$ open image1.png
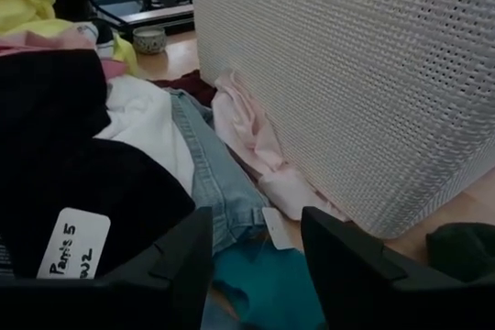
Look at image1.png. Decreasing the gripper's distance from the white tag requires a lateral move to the left.
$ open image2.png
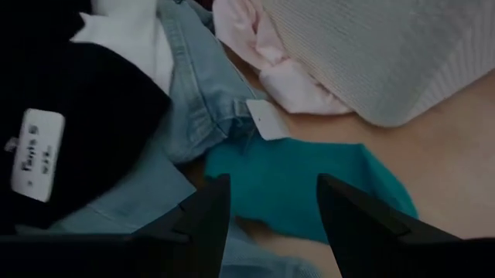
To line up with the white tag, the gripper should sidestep left.
